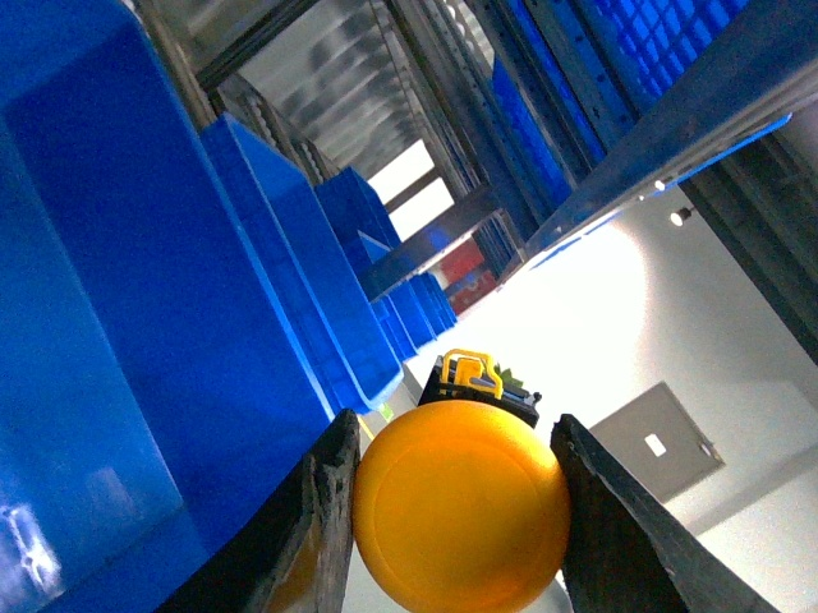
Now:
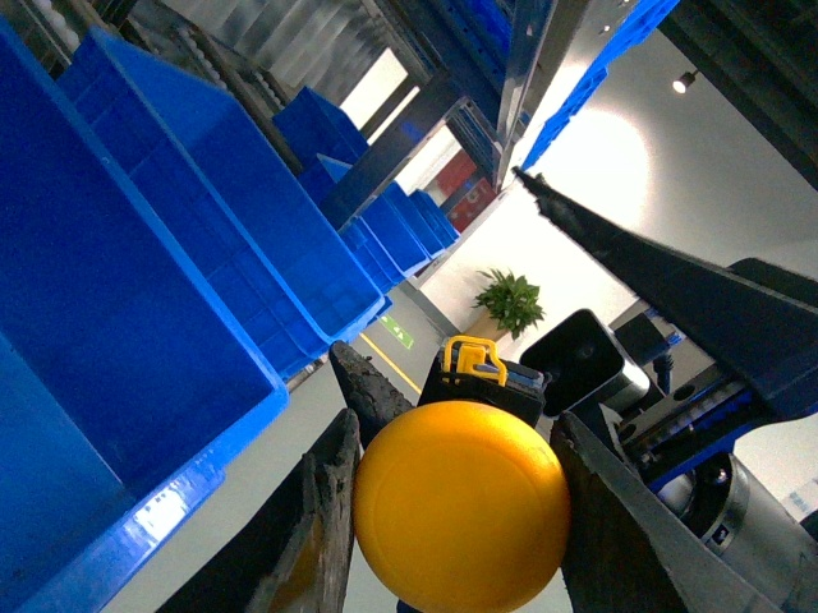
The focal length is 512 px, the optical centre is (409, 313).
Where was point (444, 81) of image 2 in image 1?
[485, 193]
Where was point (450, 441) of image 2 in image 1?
moved
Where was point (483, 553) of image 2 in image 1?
moved
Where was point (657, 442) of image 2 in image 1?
moved
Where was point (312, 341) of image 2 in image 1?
[352, 402]
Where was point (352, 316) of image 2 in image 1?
[376, 382]
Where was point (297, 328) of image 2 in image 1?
[341, 388]
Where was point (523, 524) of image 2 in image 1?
moved
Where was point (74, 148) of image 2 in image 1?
[216, 215]
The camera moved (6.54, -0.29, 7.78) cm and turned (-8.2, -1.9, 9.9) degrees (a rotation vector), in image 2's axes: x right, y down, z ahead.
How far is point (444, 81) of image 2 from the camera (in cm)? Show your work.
In image 1: (485, 193)
Lens distortion: small
Corrected for the turn = (485, 193) rotated by (8.2, 1.9, -9.9) degrees = (477, 98)
Disparity in x = 477 - 444 = 33 px
Pixels from centre = 477 - 409 = 68 px
Depth = (focal length * move right - pixels from centre * move ahead) / disparity = (512 * 6.54 - 68 * 7.78) / 33 = (3348.48 - 529.04) / 33 = 2819.44 / 33 = 85.4 cm
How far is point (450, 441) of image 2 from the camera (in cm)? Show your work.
In image 1: it moved, so can't triangulate
Depth by eye ~ 8.5 cm
